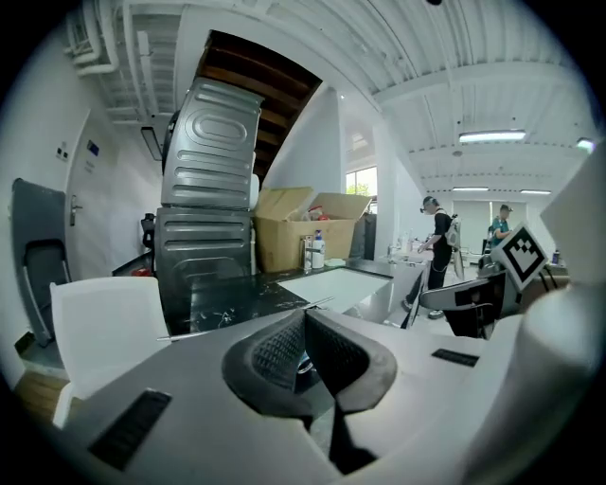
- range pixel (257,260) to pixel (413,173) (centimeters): 470.0
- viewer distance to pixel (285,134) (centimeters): 174.8
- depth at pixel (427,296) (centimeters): 17.2
